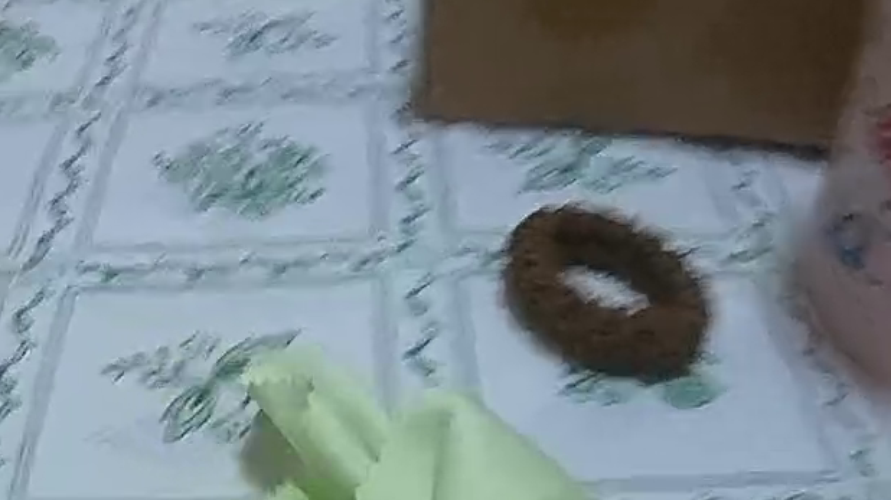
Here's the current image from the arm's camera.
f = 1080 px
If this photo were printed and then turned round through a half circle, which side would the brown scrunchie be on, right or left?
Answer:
left
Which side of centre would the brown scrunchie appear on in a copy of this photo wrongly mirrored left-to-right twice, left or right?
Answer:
right
